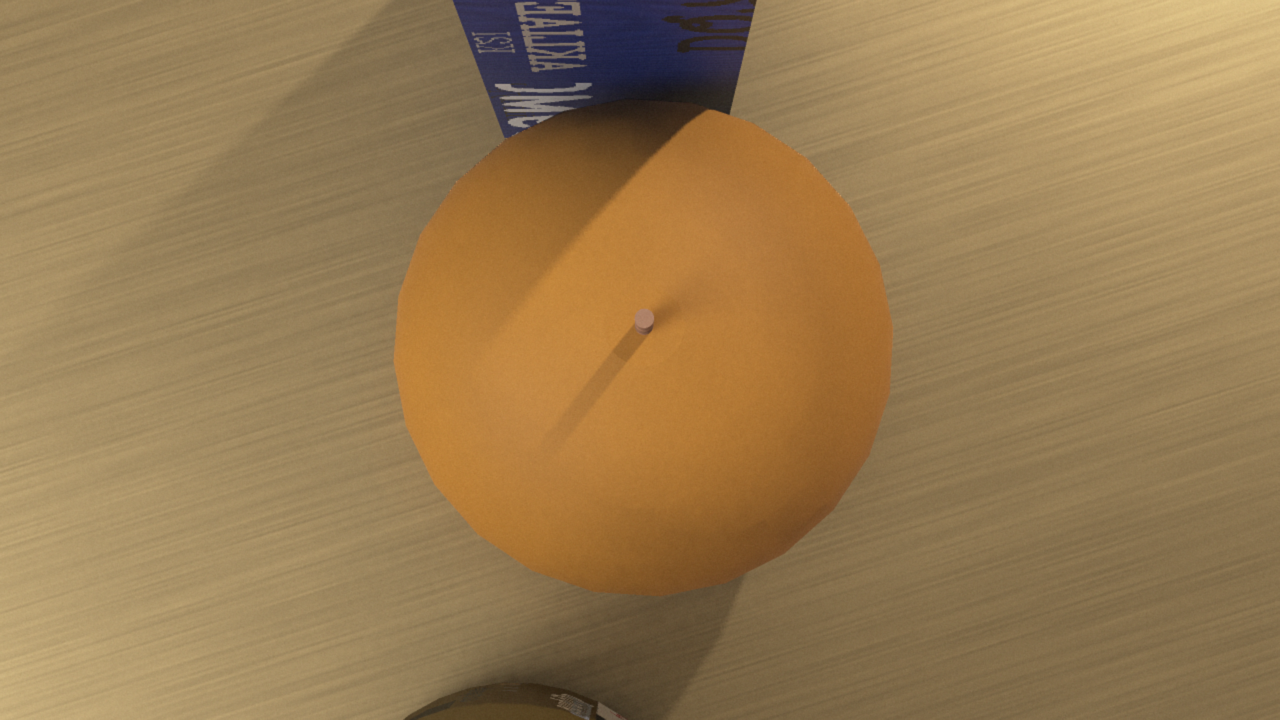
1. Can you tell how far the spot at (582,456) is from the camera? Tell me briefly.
25 centimeters from the camera.
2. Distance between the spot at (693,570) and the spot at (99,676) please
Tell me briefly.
Approximately 11 centimeters.
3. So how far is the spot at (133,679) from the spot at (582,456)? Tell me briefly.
I get 11 centimeters.
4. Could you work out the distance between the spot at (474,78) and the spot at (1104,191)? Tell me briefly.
My estimate is 11 centimeters.
